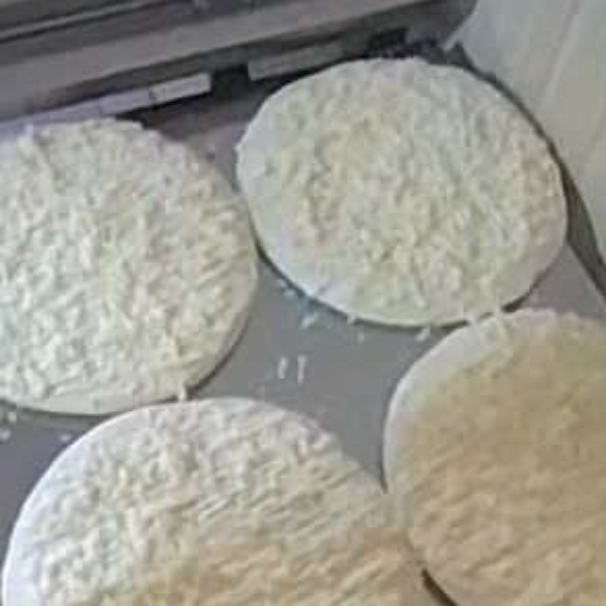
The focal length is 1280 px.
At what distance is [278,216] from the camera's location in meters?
0.793

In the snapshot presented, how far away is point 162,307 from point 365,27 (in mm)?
290

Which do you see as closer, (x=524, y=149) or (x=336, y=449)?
(x=336, y=449)

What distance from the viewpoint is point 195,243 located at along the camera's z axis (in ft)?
2.517

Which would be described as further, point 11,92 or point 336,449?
point 11,92

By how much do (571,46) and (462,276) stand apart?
17.7 centimetres

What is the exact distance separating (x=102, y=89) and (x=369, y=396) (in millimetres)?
268

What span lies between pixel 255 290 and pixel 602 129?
24.9 cm

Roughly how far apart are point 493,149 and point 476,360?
16.6 cm

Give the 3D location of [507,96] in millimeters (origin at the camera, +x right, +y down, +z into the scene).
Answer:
(142, -145, 900)

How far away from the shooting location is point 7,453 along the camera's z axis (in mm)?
693

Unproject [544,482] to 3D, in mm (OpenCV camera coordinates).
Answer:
(129, 96, 703)

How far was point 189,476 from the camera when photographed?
0.679 metres

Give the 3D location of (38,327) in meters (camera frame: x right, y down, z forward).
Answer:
(-0.151, 0.014, 0.721)

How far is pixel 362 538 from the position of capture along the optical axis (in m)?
0.680

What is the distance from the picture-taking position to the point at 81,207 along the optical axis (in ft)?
2.507

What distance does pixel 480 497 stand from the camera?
69.5cm

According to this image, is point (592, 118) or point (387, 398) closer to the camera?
point (387, 398)

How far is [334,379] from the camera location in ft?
2.480

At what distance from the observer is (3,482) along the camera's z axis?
682 millimetres

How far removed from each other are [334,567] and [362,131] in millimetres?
304
